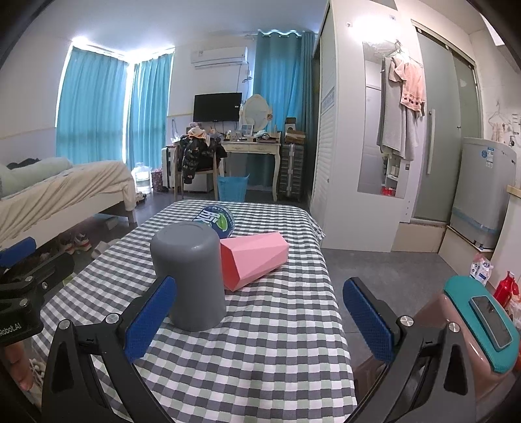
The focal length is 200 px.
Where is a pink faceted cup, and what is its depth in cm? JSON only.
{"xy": [254, 260], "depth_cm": 24.3}
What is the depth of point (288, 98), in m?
2.41
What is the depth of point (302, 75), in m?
2.23
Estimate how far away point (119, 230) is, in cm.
147.1
